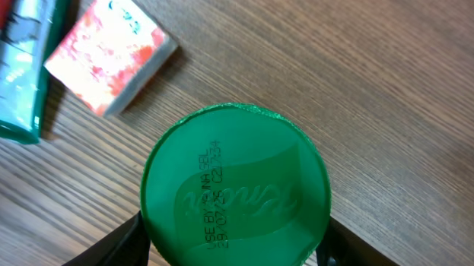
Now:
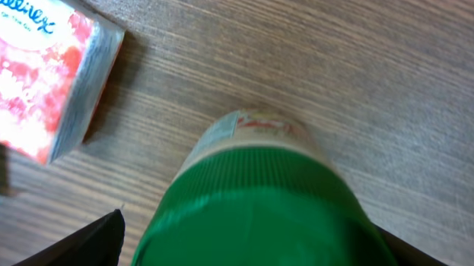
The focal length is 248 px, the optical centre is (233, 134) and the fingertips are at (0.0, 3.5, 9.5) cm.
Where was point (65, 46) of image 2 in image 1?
[144, 45]
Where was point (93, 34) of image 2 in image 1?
[164, 42]
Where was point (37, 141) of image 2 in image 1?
[101, 99]
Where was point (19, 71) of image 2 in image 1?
[109, 52]
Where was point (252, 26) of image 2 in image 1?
[259, 63]
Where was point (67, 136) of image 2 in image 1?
[120, 102]
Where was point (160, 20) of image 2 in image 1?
[202, 44]
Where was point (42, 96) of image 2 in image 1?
[118, 71]
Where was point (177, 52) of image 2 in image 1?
[207, 67]
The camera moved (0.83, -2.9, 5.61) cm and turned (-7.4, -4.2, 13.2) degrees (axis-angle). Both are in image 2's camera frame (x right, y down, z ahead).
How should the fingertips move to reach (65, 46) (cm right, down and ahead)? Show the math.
Same point in image 1: (144, 45)
Lens distortion: small
With the camera's turn undone = (144, 45) rotated by (7.4, 4.2, -13.2) degrees = (138, 32)
Parallax in x = 138 − 65 = 73 px
Pixels from centre = 138 − 233 = -95 px
Depth = (focal length × move right − pixels from centre × move ahead) ÷ parallax = (248 × 0.83 − (-95) × 5.61) ÷ 73 = (205.84 − (-532.95)) ÷ 73 = 738.79 ÷ 73 = 10.1 cm
Right of the camera ≈ -7.0 cm
Down from the camera ≈ -3.6 cm
From the fingertips = (right, down, depth) − fingertips = (-7.0, -3.6, 10.1) − (0.0, 3.5, 9.5) = (-7.0, -7.1, 0.6) cm
If I closed now, would that point be between the fingertips? no
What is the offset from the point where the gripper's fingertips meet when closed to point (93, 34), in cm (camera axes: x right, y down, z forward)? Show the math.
Same point in image 1: (164, 42)
Lens distortion: small
With the camera's turn undone = (164, 42) rotated by (7.4, 4.2, -13.2) degrees = (157, 23)
Parallax in x = 157 − 93 = 64 px
Pixels from centre = 157 − 233 = -76 px
Depth = (focal length × move right − pixels from centre × move ahead) ÷ parallax = (248 × 0.83 − (-76) × 5.61) ÷ 64 = (205.84 − (-426.36)) ÷ 64 = 632.2 ÷ 64 = 9.9 cm
Right of the camera = (x − centre x) × depth ÷ focal length = (93 − 233) × 9.9 ÷ 248 = -5.6 cm
Down from the camera = (y − centre y) × depth ÷ focal length = (34 − 134) × 9.9 ÷ 248 = -4.0 cm
From the fingertips = (right, down, depth) − fingertips = (-5.6, -4.0, 9.9) − (0.0, 3.5, 9.5) = (-5.6, -7.5, 0.4) cm
If I closed now, would that point be between the fingertips? no
